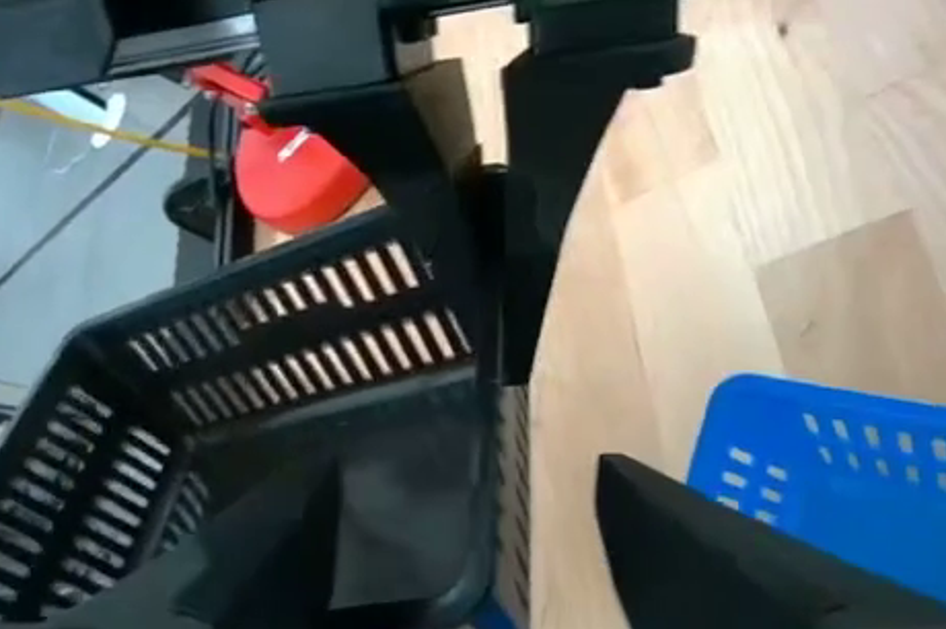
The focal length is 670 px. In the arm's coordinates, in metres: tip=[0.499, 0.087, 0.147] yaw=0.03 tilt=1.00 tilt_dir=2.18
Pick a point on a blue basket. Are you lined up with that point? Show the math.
Blue basket: at (914, 486)
Spot straight below the gripper: (753, 575)
Error right in the image ~ 0.050 m
Error up in the image ~ 0.019 m
Image right, in the arm's axes = (cos(yaw), sin(yaw)) = (cos(0.03), sin(0.03)) = (1.000, 0.030)
Image up, in the arm's axes = (-sin(yaw), cos(yaw)) = (-0.030, 1.000)
Move = error right * image right + error up * image up = 0.050 * (1.000, 0.030) + 0.019 * (-0.030, 1.000) = (0.049, 0.021) m
New position = tip + move = (0.499, 0.087) + (0.049, 0.021) = (0.548, 0.108) m
Length of the move = sqrt(0.049**2 + 0.021**2) = 0.053 m
Lined up (within 0.02 m)? 0.053 >= 0.02, so no
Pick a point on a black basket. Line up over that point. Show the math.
Black basket: at (288, 362)
Spot straight below the gripper: (753, 575)
Error right in the image ~ -0.096 m
Error up in the image ~ 0.065 m
Image right, in the arm's axes = (cos(yaw), sin(yaw)) = (cos(0.03), sin(0.03)) = (1.000, 0.030)
Image up, in the arm's axes = (-sin(yaw), cos(yaw)) = (-0.030, 1.000)
Move = error right * image right + error up * image up = -0.096 * (1.000, 0.030) + 0.065 * (-0.030, 1.000) = (-0.098, 0.062) m
New position = tip + move = (0.499, 0.087) + (-0.098, 0.062) = (0.401, 0.149) m
Length of the move = sqrt((-0.098)**2 + 0.062**2) = 0.116 m
Lined up already (within 0.02 m)? 0.116 >= 0.02, so no
